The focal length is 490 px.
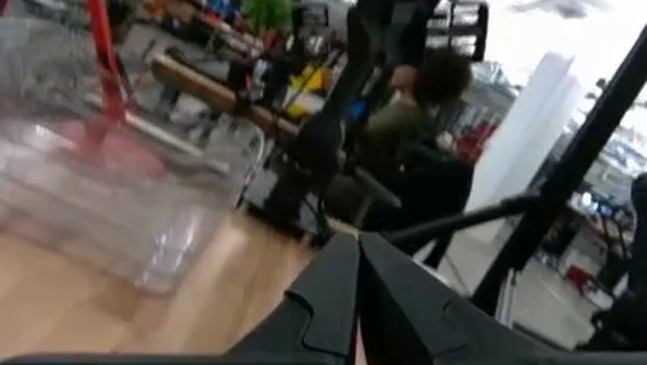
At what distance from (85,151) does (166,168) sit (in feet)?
0.22

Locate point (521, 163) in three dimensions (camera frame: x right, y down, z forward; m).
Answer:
(1.861, -0.180, 4.628)

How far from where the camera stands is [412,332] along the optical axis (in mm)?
66

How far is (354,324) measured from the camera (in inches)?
2.67

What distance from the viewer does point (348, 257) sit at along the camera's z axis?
8.9 cm

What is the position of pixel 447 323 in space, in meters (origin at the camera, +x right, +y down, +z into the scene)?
(0.016, 0.019, 0.066)

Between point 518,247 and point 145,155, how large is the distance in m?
0.62

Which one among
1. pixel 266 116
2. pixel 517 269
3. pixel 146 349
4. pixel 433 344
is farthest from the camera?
pixel 266 116

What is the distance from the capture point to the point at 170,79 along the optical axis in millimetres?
1904

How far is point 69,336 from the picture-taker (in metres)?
0.36

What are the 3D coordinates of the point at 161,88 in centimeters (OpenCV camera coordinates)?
(-67.3, -38.8, 202.5)

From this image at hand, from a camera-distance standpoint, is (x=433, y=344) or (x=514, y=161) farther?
(x=514, y=161)

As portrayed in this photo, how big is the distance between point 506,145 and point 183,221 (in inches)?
180.56

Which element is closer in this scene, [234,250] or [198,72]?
[234,250]

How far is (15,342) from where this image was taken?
1.070 feet

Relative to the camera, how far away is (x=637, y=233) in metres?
0.90

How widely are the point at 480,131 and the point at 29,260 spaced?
4.96 m

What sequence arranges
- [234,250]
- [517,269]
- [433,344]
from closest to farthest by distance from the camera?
1. [433,344]
2. [234,250]
3. [517,269]

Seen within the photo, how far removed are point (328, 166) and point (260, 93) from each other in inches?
51.51

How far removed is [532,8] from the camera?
483.4 centimetres

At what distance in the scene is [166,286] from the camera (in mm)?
472

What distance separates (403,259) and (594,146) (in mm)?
771

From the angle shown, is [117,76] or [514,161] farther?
[514,161]
